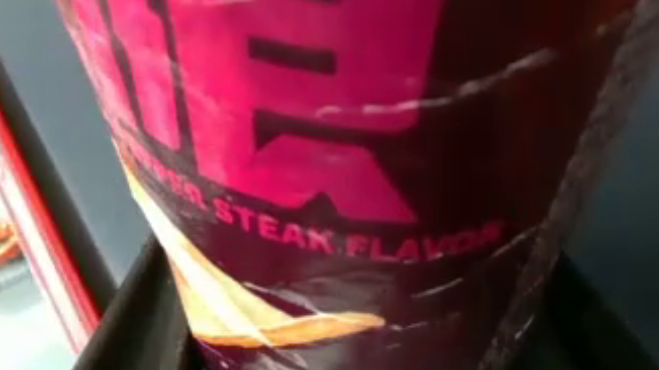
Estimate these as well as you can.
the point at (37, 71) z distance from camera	10.4 inches
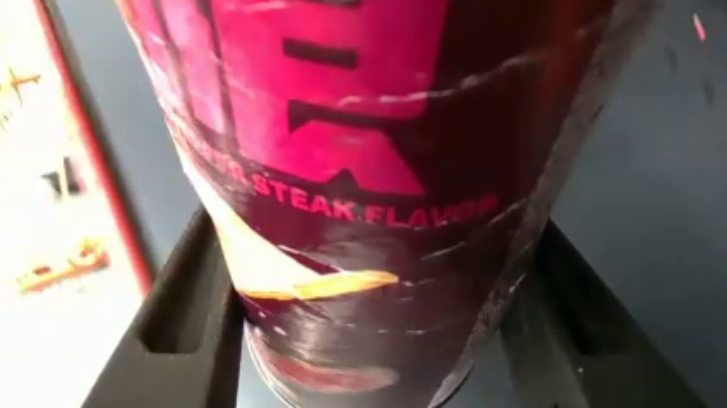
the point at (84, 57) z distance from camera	13.6 inches
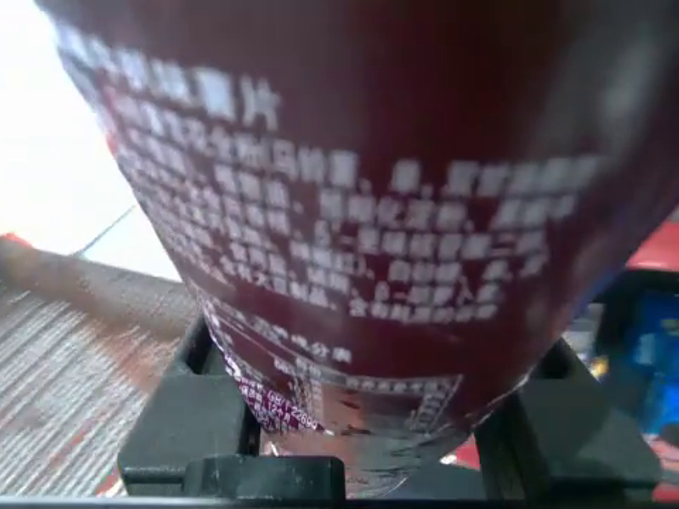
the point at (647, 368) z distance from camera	24.6 inches
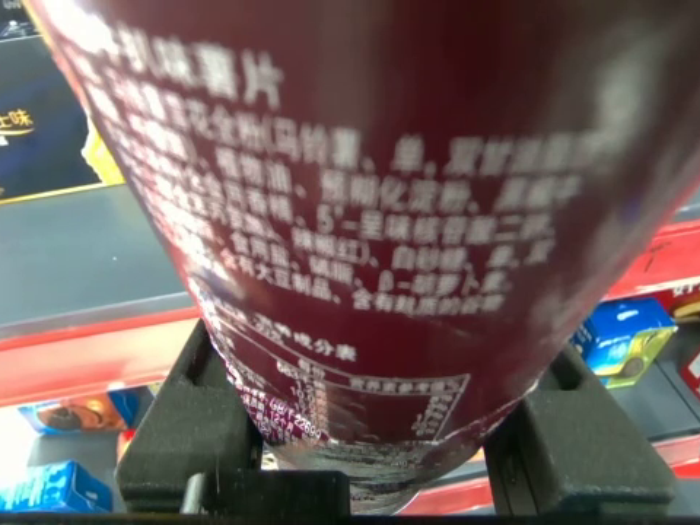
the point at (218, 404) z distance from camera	3.1 inches
